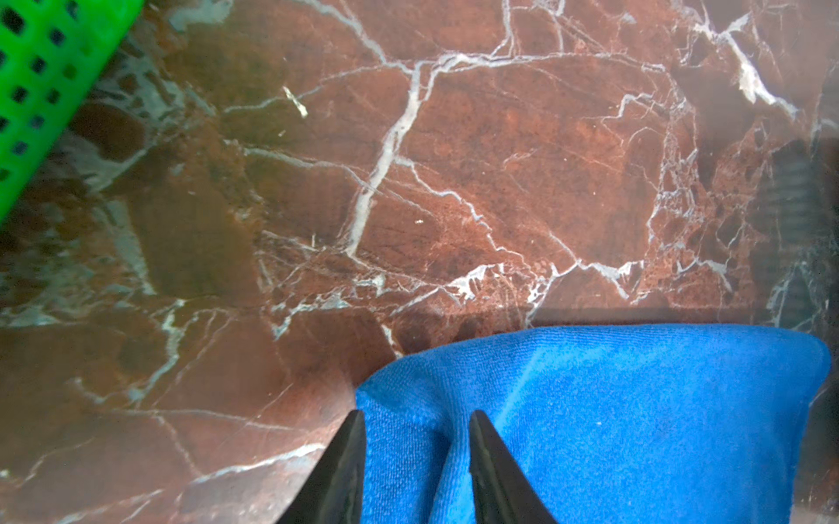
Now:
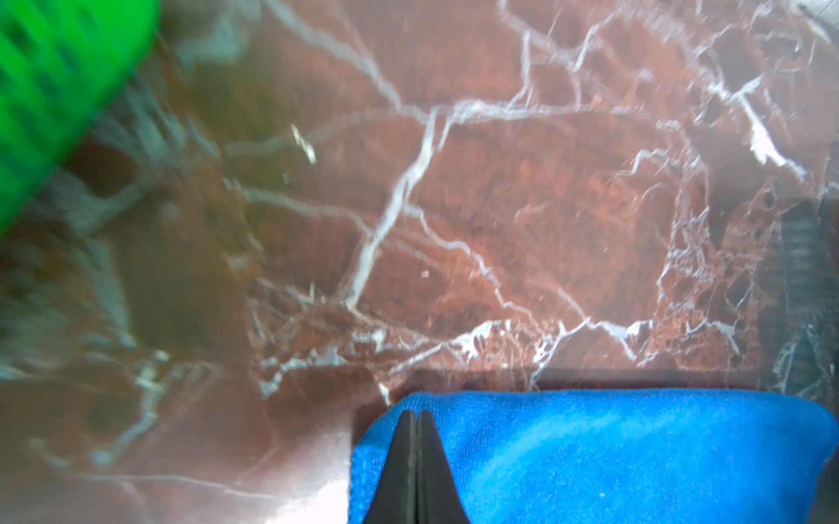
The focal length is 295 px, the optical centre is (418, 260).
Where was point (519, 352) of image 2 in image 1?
[513, 293]
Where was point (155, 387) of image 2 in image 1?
[178, 331]
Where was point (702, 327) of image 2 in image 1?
[693, 266]
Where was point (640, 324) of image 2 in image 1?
[631, 264]
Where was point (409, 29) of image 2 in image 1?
out of view
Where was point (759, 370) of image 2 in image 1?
[752, 306]
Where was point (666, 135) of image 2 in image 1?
[651, 78]
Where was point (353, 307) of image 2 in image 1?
[353, 254]
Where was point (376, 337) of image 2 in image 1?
[376, 282]
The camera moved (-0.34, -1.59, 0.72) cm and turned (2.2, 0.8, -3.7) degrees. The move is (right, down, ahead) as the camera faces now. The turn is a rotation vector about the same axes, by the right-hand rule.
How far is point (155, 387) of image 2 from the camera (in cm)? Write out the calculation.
In image 1: (178, 331)
Lens distortion: small
With the camera's turn undone = (178, 331) rotated by (-2.2, -0.8, 3.7) degrees = (164, 328)
Shift in y = 328 − 387 = -59 px
Pixels from centre = 328 − 260 = 68 px
Depth = (focal length × move down − pixels from centre × move ahead) ÷ shift = (295 × (-1.59) − 68 × 0.72) ÷ (-59) = (-469.05 − 48.96) ÷ (-59) = -518.01 ÷ (-59) = 8.8 cm
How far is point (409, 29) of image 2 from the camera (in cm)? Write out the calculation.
In image 1: out of view, so can't triangulate
Depth by eye ≈ 12.0 cm
